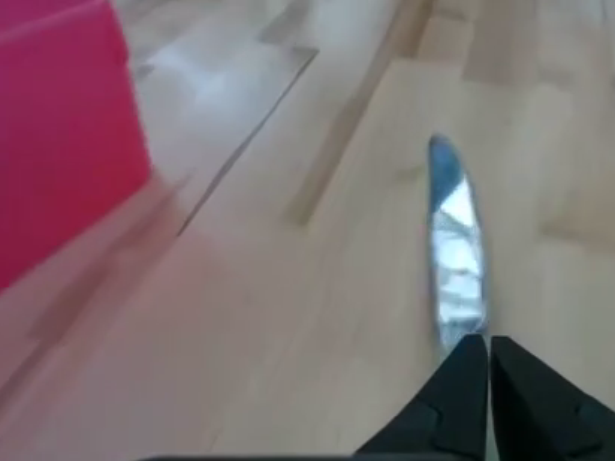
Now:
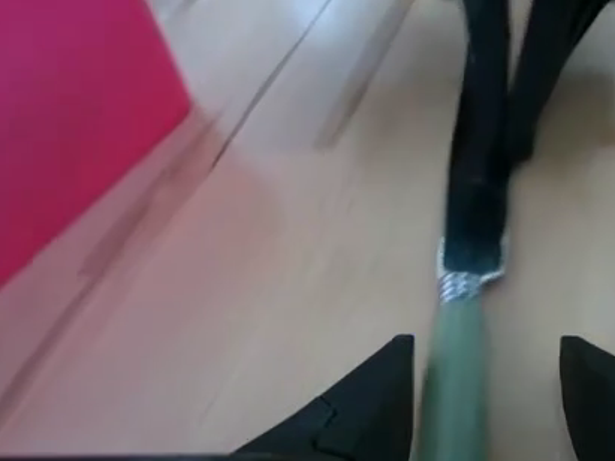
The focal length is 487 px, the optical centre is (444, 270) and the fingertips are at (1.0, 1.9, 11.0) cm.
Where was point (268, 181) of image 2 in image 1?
[241, 251]
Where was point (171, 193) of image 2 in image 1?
[136, 256]
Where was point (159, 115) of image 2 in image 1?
[122, 181]
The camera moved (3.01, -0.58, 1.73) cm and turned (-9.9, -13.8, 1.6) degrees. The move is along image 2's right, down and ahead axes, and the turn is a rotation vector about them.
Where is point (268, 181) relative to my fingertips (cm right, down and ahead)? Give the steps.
Match in image 1: (241, 251)
Lens distortion: small
Without the rotation = (241, 251) rotated by (9.9, 13.8, -1.6) degrees = (364, 173)
Shift in x = 364 - 268 = 96 px
Pixels from centre = 364 - 444 = -80 px
Depth = (focal length * move right - pixels from centre * move ahead) / shift = (487 * 3.01 - (-80) * 1.73) / 96 = (1465.87 - (-138.4)) / 96 = 1604.27 / 96 = 16.7 cm
Right of the camera = (x - centre x) * depth / focal length = (268 - 444) * 16.7 / 487 = -6.0 cm
Down from the camera = (y - centre y) * depth / focal length = (181 - 270) * 16.7 / 487 = -3.1 cm
From the fingertips = (right, down, depth) - fingertips = (-6.0, -3.1, 16.7) - (1.0, 1.9, 11.0) = (-7.0, -5.0, 5.7) cm
Would the fingertips close on that exact spot? no
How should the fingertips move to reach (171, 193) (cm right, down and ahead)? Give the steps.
Match in image 1: (136, 256)
Lens distortion: small
Without the rotation = (136, 256) rotated by (9.9, 13.8, -1.6) degrees = (276, 183)
Shift in x = 276 - 171 = 105 px
Pixels from centre = 276 - 444 = -168 px
Depth = (focal length * move right - pixels from centre * move ahead) / shift = (487 * 3.01 - (-168) * 1.73) / 105 = (1465.87 - (-290.64)) / 105 = 1756.51 / 105 = 16.7 cm
Right of the camera = (x - centre x) * depth / focal length = (171 - 444) * 16.7 / 487 = -9.4 cm
Down from the camera = (y - centre y) * depth / focal length = (193 - 270) * 16.7 / 487 = -2.6 cm
From the fingertips = (right, down, depth) - fingertips = (-9.4, -2.6, 16.7) - (1.0, 1.9, 11.0) = (-10.4, -4.5, 5.7) cm
Would the fingertips close on that exact spot? no
